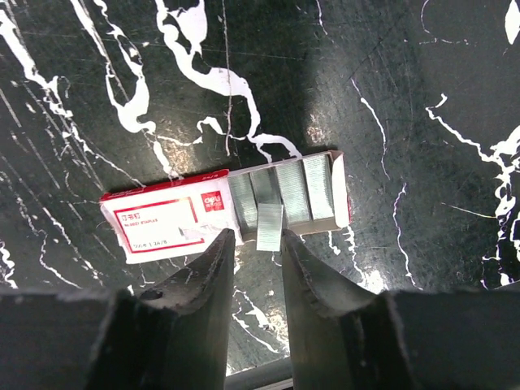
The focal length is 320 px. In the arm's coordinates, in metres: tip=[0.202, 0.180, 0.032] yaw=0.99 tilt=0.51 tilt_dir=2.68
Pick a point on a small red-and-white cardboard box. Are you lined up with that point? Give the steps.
Small red-and-white cardboard box: pixel (166, 219)
Going straight down, the gripper lands at: (260, 233)
Offset right in the picture: about -0.049 m
Offset up in the picture: about 0.003 m
Picture right, in the arm's axes = (cos(yaw), sin(yaw)) = (cos(0.99), sin(0.99)) = (0.549, 0.836)
Picture up, in the arm's axes = (-sin(yaw), cos(yaw)) = (-0.836, 0.549)
Move = offset right * picture right + offset up * picture up = -0.049 * (0.549, 0.836) + 0.003 * (-0.836, 0.549) = (-0.029, -0.039) m
New position = tip + move = (0.202, 0.180) + (-0.029, -0.039) = (0.173, 0.141) m
Distance to move = sqrt((-0.029)^2 + (-0.039)^2) = 0.049 m
Lined up (within 0.02 m)? 0.049 >= 0.02, so no
